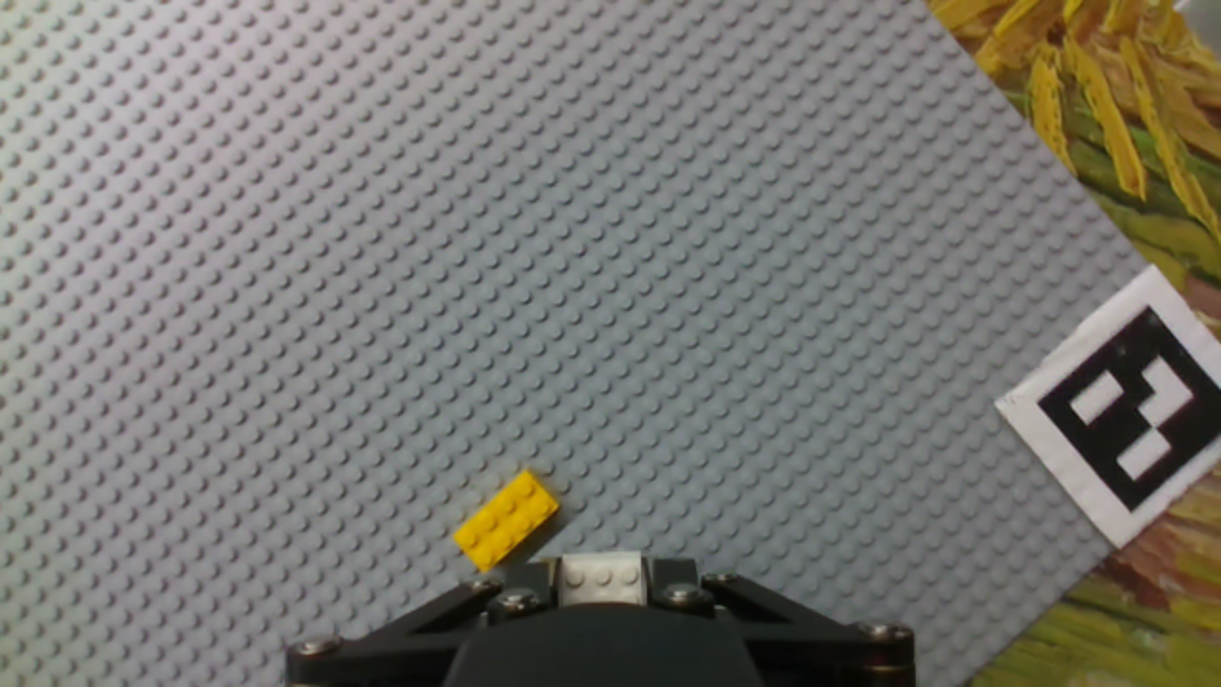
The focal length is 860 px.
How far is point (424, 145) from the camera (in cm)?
28.4
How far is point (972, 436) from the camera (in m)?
0.289
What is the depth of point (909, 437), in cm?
28.8
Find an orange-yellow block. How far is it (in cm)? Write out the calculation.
Position in the image: (523, 504)
Endpoints: (467, 555), (542, 488)
Span in pixels = √((542 - 467)² + (555 - 488)²) = 101 px
Physical span ≈ 3.2 cm
Distance from the camera = focal length · physical span / span in pixels = 860 · 3.2 / 101 = 27.2 cm
